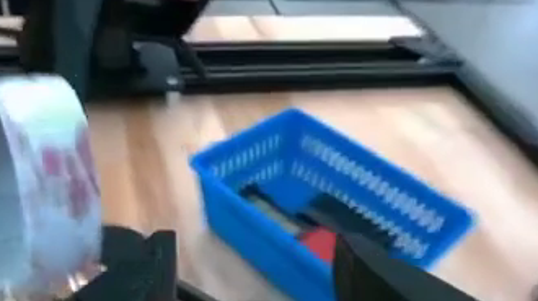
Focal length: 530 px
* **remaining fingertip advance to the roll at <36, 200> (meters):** 0.017
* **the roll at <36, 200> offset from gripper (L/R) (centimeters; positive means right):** -5.0
